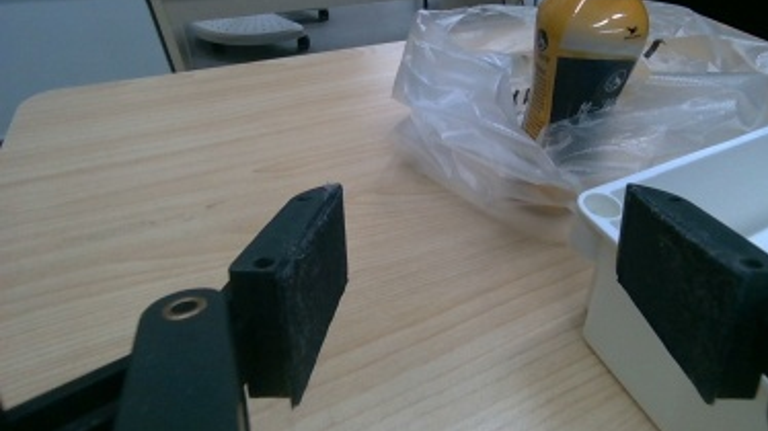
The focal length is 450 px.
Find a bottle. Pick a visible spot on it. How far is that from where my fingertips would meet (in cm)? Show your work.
Where the fingertips would meet: at (473, 218), depth: about 11.4 cm
Bottle: at (584, 35), depth: about 21.8 cm
Forward = object depth - fingertip depth = 21.8 - 11.4 = 10.4 cm
Right of the fingertips: about 6.3 cm
Down from the fingertips: about -8.3 cm
Total distance = sqrt(forward^2 + right^2 + down^2) = sqrt(10.4^2 + 6.3^2 + (-8.3)^2) = 14.7 cm
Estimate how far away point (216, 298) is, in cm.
6.7
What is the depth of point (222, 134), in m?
0.349
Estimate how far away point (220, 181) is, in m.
0.305
